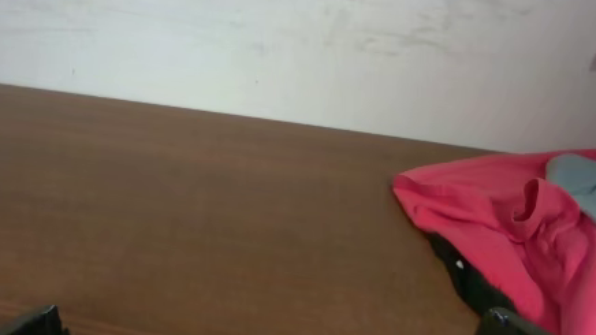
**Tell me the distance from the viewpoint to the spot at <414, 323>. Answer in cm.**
33.5 cm.

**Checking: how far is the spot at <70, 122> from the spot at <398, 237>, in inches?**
16.6 in.

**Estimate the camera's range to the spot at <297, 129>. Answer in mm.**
611 mm.

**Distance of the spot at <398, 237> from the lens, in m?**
0.426 m.

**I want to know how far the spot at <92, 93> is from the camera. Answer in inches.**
24.6 in.

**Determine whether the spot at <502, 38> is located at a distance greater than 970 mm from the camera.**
No.

